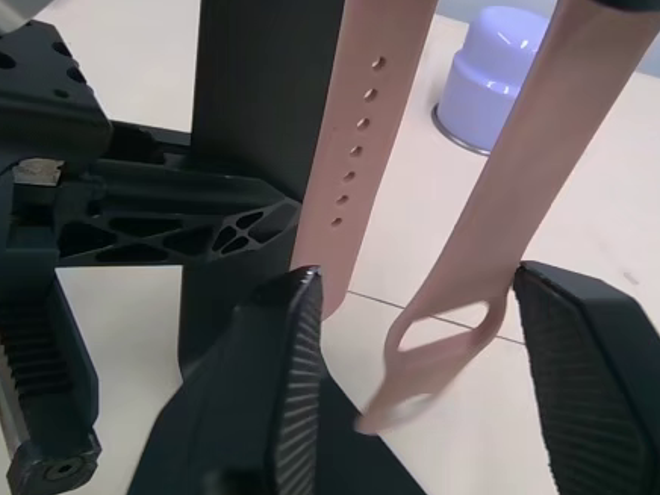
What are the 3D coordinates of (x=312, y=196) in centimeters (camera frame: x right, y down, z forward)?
(-0.4, -1.1, 12.7)

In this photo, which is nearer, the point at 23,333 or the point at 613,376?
the point at 613,376

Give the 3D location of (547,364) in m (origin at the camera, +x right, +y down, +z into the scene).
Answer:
(0.031, 0.017, 0.083)

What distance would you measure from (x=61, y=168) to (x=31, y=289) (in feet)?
0.079

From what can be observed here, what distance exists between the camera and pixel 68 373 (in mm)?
113

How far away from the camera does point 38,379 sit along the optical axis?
10.9 cm

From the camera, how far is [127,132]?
14.7 cm

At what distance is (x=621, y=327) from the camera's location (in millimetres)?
69

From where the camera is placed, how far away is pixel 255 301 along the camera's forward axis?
0.088 metres

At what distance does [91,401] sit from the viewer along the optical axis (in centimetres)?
11.1

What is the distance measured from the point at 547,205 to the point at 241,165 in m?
0.087

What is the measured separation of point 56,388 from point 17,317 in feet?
0.052

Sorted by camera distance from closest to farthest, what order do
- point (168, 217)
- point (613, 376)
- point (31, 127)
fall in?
point (613, 376)
point (31, 127)
point (168, 217)

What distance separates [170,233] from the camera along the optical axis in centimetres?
13.8

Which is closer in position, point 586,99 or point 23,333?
point 586,99

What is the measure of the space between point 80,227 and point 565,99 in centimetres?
9.7

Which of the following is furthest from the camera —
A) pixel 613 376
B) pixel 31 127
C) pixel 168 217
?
pixel 168 217

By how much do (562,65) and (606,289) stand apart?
31 millimetres

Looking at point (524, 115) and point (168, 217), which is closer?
point (524, 115)

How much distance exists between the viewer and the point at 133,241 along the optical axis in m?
0.132

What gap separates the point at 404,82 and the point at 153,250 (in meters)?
0.068

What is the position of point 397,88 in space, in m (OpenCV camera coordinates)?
(0.013, -0.031, 0.113)

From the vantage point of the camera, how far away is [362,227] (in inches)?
5.44
